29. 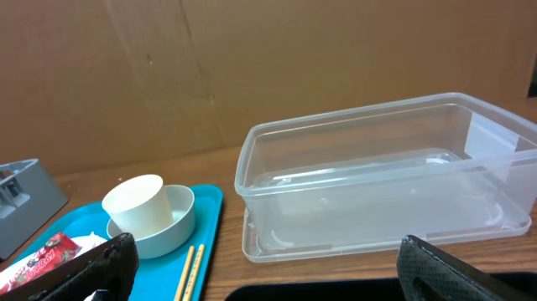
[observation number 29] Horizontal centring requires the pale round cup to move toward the right.
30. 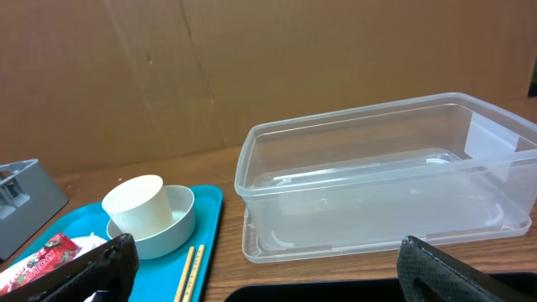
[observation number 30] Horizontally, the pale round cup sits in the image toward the left.
